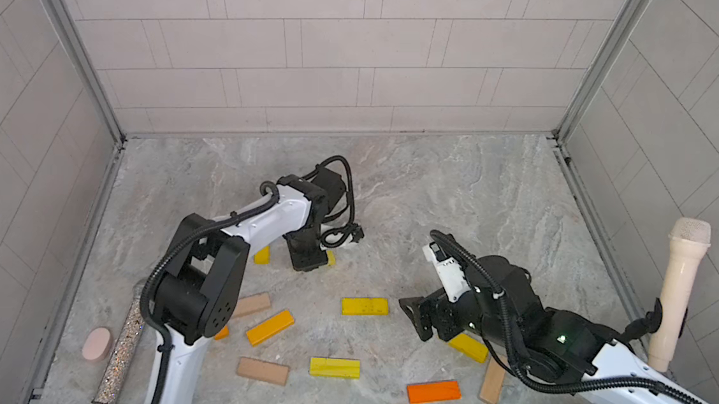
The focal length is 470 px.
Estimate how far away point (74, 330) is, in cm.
89.0
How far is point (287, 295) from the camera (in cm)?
94.7
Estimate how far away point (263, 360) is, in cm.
85.0
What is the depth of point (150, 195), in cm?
110.4
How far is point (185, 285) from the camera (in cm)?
55.8
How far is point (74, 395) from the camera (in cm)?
81.3
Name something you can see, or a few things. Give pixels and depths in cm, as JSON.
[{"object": "pink round pad", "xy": [96, 345], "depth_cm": 85.9}, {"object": "tan block", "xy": [250, 368], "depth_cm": 85.2}, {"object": "orange block", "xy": [424, 391], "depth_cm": 82.7}, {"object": "yellow block", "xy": [331, 368], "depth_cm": 84.5}, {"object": "beige microphone on stand", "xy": [689, 239], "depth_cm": 66.1}]
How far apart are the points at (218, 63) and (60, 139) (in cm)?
37.8
